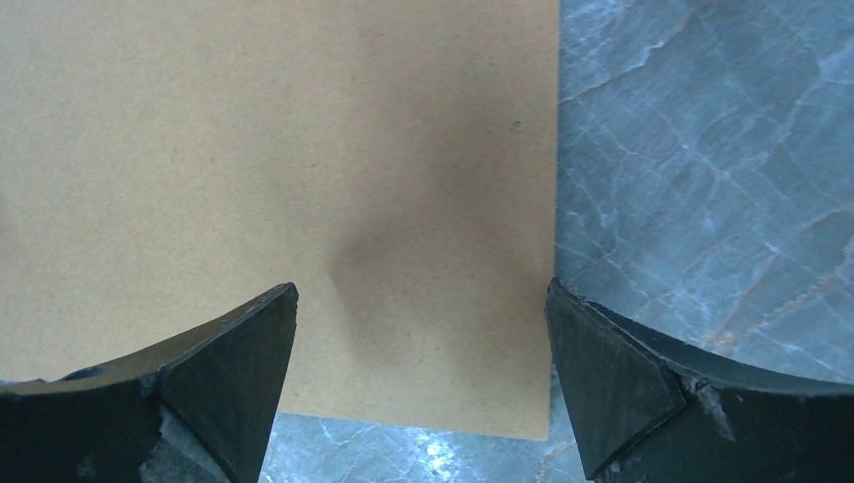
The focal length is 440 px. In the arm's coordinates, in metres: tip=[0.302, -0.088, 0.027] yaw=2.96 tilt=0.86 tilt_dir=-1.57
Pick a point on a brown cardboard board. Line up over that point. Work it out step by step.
Brown cardboard board: at (253, 145)
Where the gripper would land: (431, 284)
Offset right in the picture ~ -0.074 m
Offset up in the picture ~ 0.056 m
Picture right, in the arm's axes = (cos(yaw), sin(yaw)) = (cos(2.96), sin(2.96)) = (-0.984, 0.181)
Picture up, in the arm's axes = (-sin(yaw), cos(yaw)) = (-0.181, -0.984)
Move = offset right * picture right + offset up * picture up = -0.074 * (-0.984, 0.181) + 0.056 * (-0.181, -0.984) = (0.063, -0.068) m
New position = tip + move = (0.302, -0.088) + (0.063, -0.068) = (0.365, -0.156) m
Length of the move = sqrt(0.063**2 + (-0.068)**2) = 0.093 m
Already lined up (within 0.02 m)? 0.093 >= 0.02, so no
